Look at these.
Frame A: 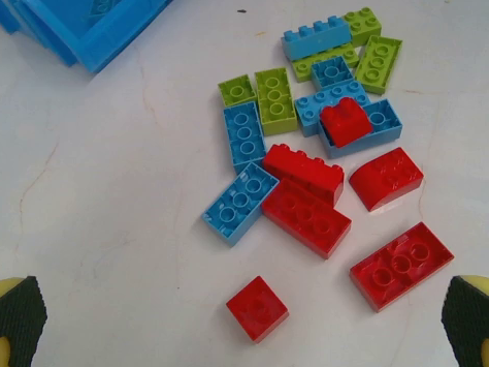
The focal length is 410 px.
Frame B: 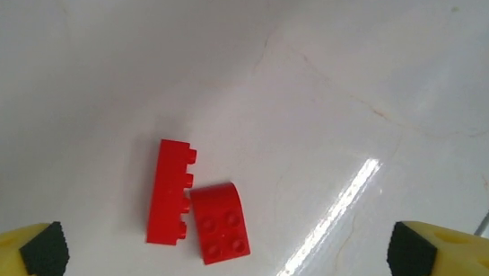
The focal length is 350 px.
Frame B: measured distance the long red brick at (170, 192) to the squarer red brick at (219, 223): 1.6 inches.
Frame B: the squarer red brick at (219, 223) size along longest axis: 2.0 inches.
